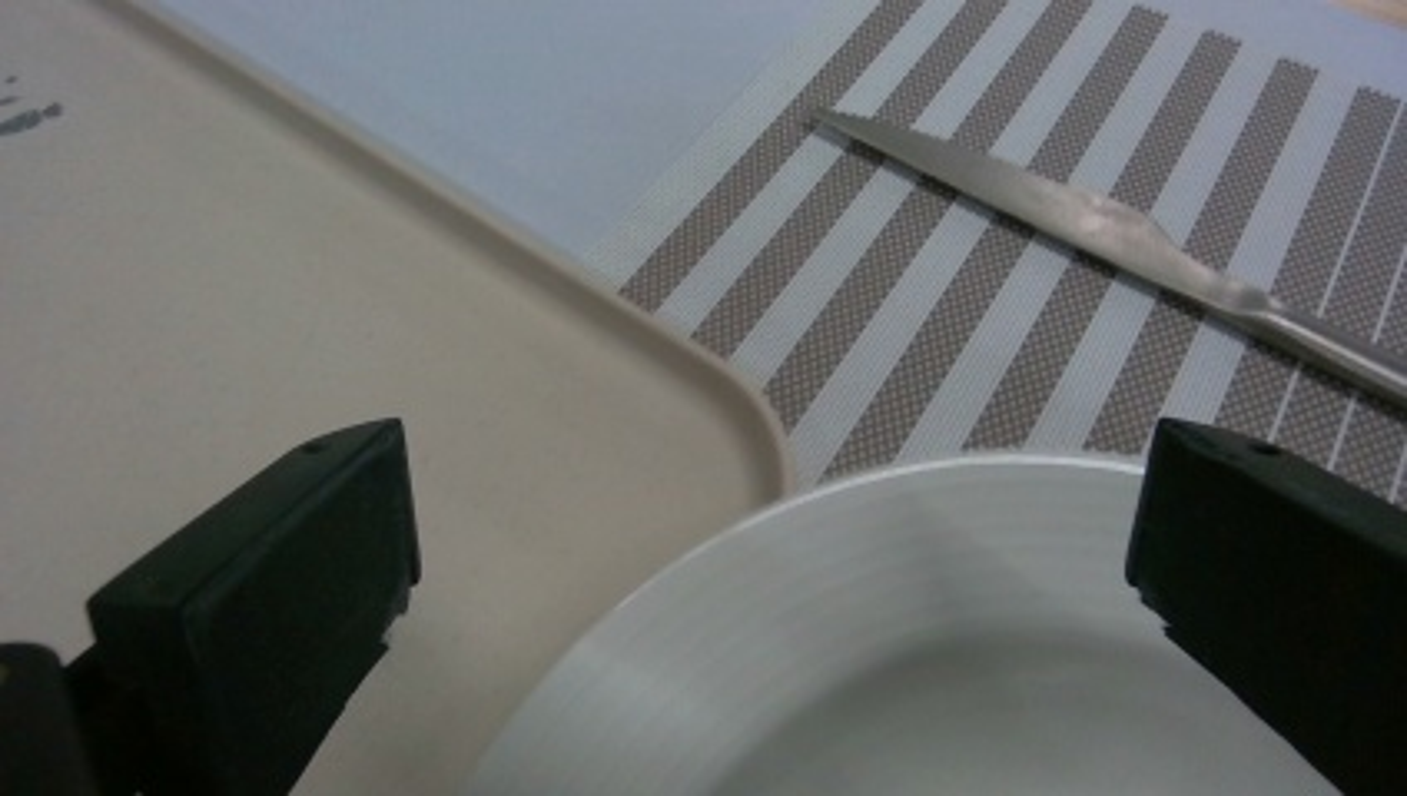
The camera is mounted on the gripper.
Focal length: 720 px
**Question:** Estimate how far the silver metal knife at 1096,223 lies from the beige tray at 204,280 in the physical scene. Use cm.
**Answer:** 23.2 centimetres

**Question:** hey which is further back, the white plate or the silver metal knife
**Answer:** The silver metal knife

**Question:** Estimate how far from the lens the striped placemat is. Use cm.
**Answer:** 17.9 centimetres

